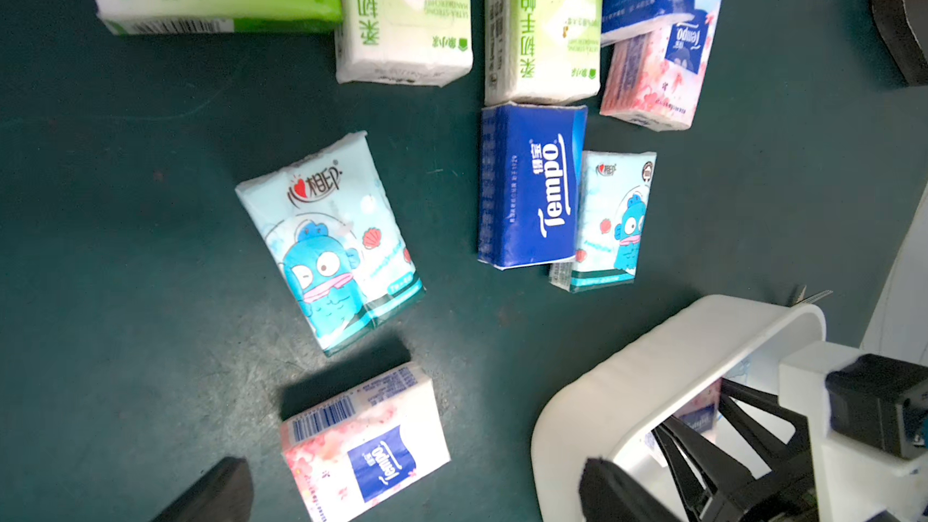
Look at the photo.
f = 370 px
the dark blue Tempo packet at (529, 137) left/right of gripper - right
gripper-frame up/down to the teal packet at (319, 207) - up 4.8 cm
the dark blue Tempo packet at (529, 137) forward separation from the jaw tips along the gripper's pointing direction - 11.6 cm
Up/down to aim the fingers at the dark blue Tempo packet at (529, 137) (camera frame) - up
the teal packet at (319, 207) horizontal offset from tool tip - left 3.7 cm
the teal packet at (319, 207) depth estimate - 13.6 cm
